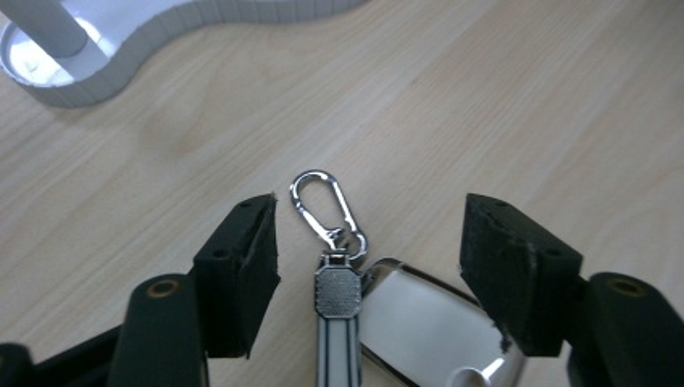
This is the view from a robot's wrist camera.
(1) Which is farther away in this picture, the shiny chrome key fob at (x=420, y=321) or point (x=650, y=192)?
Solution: Point (x=650, y=192), by depth.
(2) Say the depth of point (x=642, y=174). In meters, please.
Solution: It's about 0.168 m away.
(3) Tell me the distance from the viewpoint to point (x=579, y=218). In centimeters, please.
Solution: Depth: 15.9 cm.
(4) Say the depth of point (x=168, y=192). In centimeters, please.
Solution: Roughly 15.7 cm from the viewpoint.
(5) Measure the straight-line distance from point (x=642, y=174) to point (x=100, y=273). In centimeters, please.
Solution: ~25.0 cm
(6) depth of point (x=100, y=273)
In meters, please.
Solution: 0.144 m, roughly.
